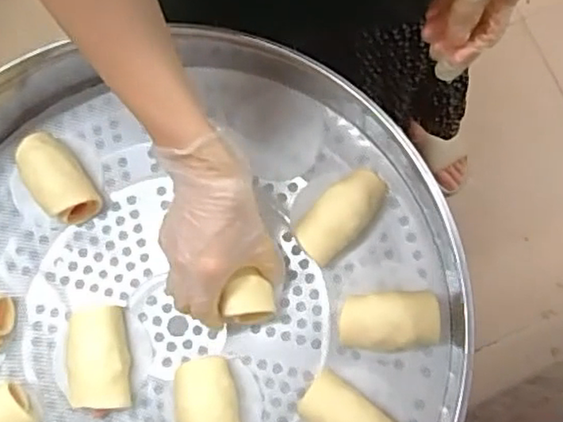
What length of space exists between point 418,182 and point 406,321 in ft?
0.463

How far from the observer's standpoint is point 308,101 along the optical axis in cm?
60.6

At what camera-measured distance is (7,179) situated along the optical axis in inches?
24.49

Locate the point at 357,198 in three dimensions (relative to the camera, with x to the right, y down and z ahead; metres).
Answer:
(0.071, -0.011, 0.542)

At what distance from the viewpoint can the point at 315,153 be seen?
595mm

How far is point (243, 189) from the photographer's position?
48.5 centimetres

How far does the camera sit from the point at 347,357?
55.7 cm

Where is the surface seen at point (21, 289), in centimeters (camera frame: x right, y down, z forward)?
(-24.0, 7.5, 60.3)

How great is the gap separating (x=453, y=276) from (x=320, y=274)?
12.4 cm

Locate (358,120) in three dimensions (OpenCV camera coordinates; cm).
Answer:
(7.9, -8.7, 59.1)

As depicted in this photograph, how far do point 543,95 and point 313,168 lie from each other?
2.988 feet

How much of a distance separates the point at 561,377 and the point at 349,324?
0.602m

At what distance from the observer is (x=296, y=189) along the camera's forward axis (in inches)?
23.29

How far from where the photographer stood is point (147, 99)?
0.437 metres

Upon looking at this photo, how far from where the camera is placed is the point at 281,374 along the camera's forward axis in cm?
56.0

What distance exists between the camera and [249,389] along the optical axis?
0.556m
